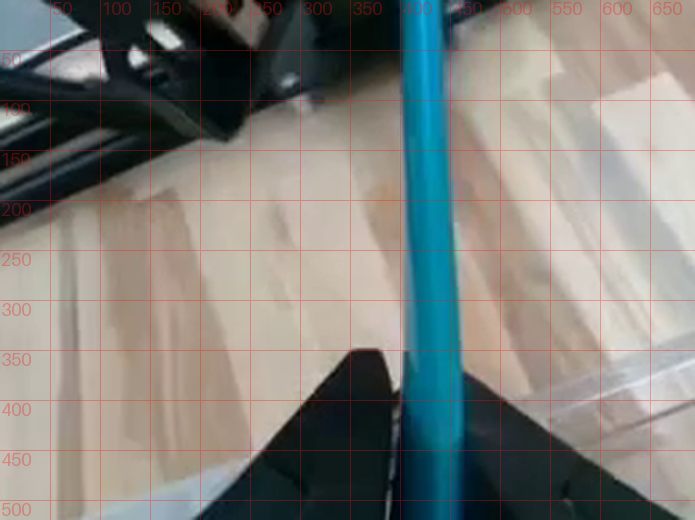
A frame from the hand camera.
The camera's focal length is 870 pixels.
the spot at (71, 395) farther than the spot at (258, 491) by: 40.4 centimetres
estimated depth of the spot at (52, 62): 64.4 centimetres
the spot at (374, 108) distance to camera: 52.1 centimetres
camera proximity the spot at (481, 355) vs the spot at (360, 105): the spot at (481, 355)
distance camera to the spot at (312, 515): 6.4 centimetres
